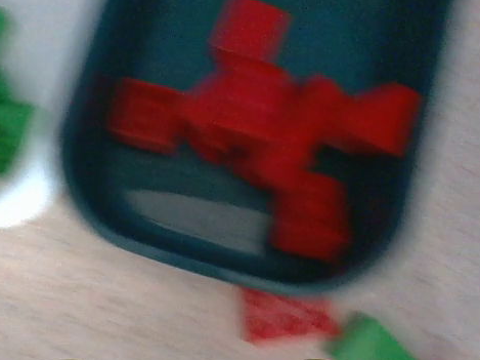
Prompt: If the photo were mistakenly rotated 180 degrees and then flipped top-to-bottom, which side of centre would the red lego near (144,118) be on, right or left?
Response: right

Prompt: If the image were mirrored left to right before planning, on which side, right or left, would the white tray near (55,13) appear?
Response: right

